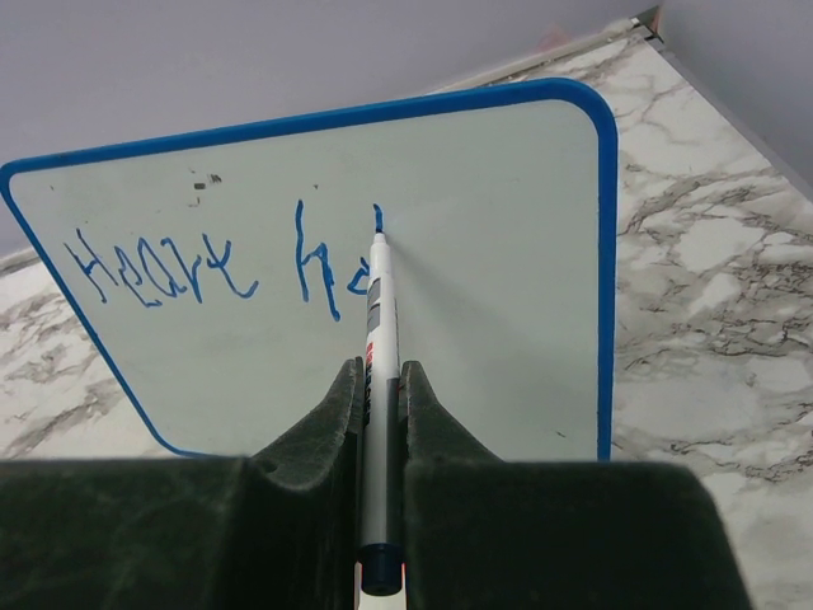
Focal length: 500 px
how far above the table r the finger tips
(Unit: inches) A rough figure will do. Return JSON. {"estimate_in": 7}
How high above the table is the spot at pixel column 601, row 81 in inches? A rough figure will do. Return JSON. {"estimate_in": 0}
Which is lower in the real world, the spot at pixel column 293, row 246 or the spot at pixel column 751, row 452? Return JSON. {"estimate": "spot at pixel column 751, row 452"}
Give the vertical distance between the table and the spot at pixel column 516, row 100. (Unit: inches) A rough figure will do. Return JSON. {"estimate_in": 8}
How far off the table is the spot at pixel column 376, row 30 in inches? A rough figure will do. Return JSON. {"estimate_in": 3}
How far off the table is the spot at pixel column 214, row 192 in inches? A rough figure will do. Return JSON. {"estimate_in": 7}
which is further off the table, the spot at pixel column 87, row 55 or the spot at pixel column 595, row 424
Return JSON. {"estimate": "spot at pixel column 87, row 55"}
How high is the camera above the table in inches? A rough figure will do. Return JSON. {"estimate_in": 12}
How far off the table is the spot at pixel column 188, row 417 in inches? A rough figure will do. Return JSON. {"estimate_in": 2}
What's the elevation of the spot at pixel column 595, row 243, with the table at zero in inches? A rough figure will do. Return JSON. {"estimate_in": 6}
